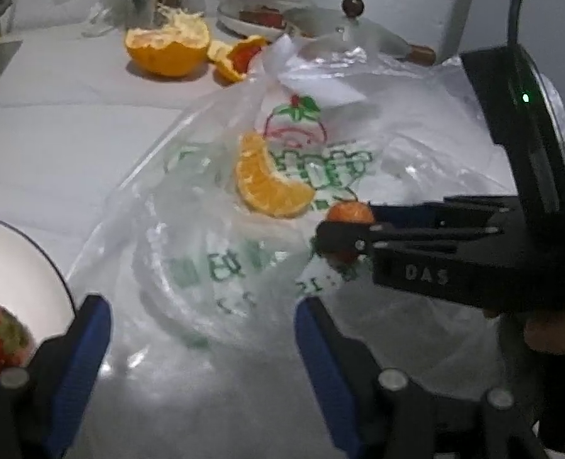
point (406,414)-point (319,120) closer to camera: Point (406,414).
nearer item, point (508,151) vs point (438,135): Point (508,151).
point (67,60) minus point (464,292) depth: 24.2 cm.
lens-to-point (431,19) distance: 79.6 cm.
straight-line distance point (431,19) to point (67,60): 82.0 cm.
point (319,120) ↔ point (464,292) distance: 16.9 cm.
